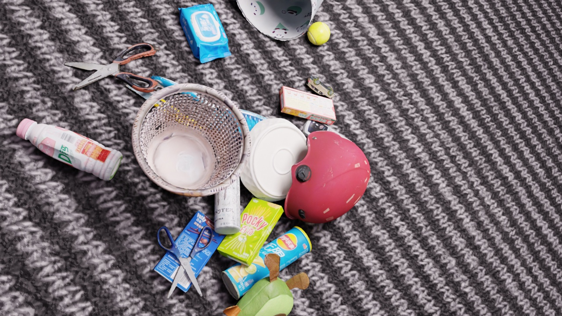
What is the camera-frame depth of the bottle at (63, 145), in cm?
82.7
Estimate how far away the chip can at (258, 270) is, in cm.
92.8
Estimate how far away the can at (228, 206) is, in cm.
91.9
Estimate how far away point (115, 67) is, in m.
0.916
